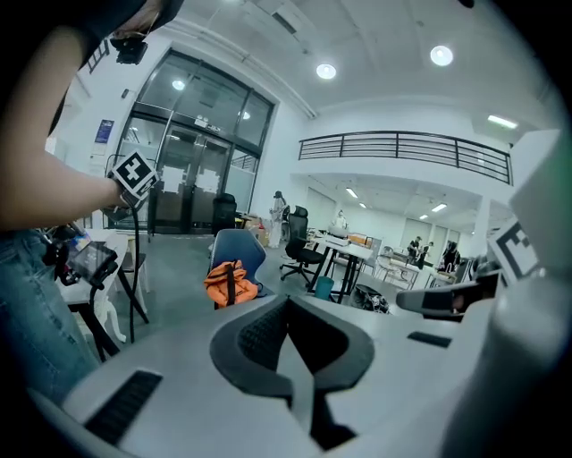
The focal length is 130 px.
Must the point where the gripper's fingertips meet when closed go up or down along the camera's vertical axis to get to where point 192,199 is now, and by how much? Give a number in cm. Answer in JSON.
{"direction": "up", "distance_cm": 77.4}

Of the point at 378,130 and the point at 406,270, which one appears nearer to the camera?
the point at 406,270

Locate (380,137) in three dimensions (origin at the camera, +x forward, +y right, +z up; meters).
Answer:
(2.624, 2.435, 2.361)

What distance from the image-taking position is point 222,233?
83.1cm

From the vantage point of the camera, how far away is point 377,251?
4.338 metres

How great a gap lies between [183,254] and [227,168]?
2379 mm

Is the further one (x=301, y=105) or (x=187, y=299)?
(x=301, y=105)

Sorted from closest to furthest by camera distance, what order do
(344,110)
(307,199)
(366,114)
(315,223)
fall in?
(366,114) → (344,110) → (307,199) → (315,223)

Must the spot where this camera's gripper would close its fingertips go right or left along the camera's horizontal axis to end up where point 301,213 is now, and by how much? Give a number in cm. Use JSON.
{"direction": "right", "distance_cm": 27.6}

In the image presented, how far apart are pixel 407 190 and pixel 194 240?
5.550 metres

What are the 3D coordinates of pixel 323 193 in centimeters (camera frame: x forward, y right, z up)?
(585.4, 172.1, 162.1)

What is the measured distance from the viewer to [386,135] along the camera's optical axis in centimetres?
251.5

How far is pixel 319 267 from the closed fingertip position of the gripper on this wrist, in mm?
1704

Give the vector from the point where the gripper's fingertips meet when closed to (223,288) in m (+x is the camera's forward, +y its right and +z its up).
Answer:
(0.601, -0.363, -0.290)

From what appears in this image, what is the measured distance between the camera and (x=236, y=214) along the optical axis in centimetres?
366.7

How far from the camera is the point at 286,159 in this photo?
413.0cm

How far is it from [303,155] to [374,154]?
234.8 cm

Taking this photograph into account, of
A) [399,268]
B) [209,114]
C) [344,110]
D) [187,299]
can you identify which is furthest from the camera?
[344,110]

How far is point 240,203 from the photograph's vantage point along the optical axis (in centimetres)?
375.1

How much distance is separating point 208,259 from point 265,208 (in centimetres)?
233.0

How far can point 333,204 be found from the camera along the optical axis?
22.451 feet

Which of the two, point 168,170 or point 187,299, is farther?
point 168,170

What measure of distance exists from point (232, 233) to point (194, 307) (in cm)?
88.0

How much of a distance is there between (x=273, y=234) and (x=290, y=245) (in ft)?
4.934

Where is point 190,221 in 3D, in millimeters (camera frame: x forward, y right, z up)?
(2861, -2258, 196)

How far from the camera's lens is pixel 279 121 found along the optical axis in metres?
3.565

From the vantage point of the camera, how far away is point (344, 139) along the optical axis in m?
3.281
